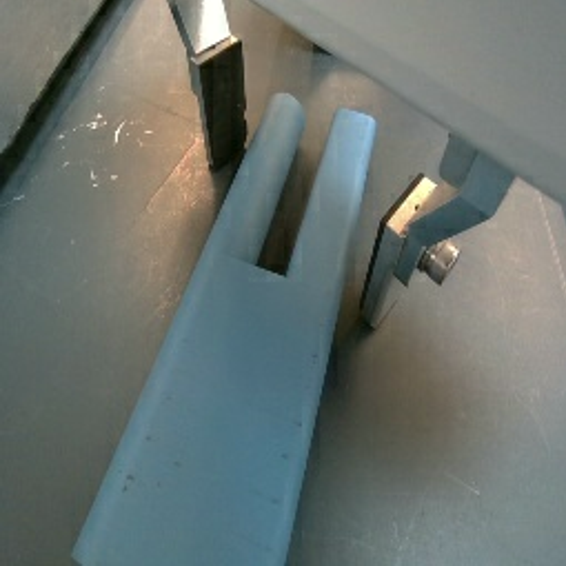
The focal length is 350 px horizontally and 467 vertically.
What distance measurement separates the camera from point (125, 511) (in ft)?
0.281

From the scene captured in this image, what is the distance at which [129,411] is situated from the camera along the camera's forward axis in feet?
0.380

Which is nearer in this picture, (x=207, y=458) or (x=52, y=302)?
(x=207, y=458)

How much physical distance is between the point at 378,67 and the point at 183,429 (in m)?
0.081

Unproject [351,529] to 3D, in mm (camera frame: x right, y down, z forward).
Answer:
(20, 55, 102)

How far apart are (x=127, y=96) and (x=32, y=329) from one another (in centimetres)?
11.1

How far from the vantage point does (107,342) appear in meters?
0.127

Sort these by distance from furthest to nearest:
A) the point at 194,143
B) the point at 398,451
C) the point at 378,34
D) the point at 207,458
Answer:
the point at 194,143 → the point at 398,451 → the point at 207,458 → the point at 378,34

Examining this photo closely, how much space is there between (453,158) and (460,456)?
0.071 meters

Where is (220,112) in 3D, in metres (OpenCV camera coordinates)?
(-0.027, -0.056, 0.149)

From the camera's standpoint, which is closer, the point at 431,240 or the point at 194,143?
the point at 431,240

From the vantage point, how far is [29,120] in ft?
0.589

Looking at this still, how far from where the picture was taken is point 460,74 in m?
0.055

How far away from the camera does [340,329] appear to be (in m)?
0.130

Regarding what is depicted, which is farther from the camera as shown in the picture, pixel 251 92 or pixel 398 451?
pixel 251 92

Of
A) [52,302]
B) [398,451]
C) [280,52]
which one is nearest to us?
[398,451]

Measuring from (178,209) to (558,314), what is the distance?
0.159 m

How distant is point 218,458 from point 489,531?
81 millimetres

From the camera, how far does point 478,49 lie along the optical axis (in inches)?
2.07

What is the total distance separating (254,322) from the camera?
0.356 feet

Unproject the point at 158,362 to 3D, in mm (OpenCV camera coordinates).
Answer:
(-37, 18, 104)

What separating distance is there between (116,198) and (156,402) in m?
0.091

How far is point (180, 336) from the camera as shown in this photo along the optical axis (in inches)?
4.17
